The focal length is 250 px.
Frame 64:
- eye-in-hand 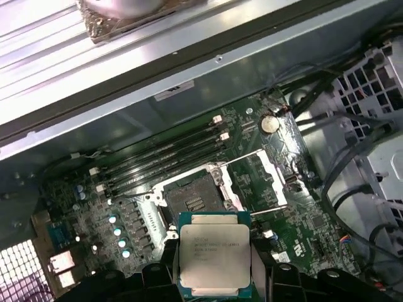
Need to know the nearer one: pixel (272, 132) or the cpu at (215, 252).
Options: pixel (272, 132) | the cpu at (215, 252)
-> the cpu at (215, 252)
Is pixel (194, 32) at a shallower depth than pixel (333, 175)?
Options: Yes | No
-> No
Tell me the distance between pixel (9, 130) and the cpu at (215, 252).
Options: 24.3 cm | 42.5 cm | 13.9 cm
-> 13.9 cm
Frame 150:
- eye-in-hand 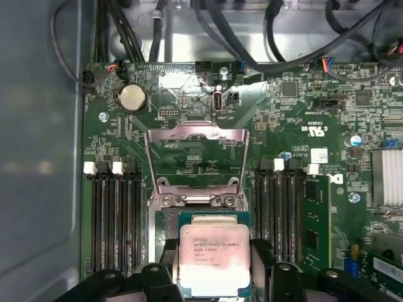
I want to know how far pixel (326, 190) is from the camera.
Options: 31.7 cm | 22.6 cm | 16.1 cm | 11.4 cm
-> 16.1 cm
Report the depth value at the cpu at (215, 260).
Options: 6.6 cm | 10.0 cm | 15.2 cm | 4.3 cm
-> 15.2 cm
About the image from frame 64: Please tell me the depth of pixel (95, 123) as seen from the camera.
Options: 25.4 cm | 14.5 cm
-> 14.5 cm
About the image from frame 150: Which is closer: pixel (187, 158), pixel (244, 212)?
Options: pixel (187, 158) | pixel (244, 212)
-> pixel (244, 212)
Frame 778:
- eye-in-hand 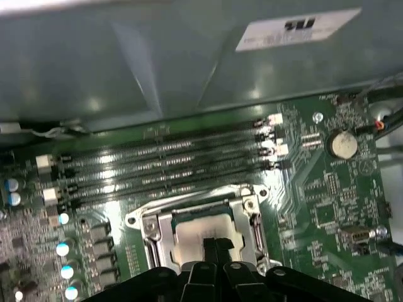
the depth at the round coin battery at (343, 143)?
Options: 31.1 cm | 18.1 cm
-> 18.1 cm
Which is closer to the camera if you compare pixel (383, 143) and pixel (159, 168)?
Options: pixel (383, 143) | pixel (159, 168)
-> pixel (159, 168)
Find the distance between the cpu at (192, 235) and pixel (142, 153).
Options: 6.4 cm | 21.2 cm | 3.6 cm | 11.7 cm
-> 6.4 cm
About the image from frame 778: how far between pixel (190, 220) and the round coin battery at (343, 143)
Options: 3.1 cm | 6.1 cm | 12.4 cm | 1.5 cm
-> 12.4 cm
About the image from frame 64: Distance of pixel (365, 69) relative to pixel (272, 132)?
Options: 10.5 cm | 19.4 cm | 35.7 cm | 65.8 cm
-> 10.5 cm
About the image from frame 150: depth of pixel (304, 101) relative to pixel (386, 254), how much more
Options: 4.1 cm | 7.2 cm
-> 4.1 cm
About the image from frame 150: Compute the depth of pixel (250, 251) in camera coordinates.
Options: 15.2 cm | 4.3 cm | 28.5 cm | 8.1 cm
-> 15.2 cm
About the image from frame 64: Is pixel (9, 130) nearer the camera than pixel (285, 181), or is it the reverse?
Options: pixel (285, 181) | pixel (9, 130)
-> pixel (9, 130)
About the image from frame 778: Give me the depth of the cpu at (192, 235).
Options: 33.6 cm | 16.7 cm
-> 16.7 cm
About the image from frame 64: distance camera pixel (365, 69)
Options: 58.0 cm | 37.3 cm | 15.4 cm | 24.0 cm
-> 24.0 cm
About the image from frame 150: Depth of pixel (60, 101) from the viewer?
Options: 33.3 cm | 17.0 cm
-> 17.0 cm
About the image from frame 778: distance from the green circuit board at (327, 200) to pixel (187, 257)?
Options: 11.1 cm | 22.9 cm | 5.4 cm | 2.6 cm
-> 11.1 cm
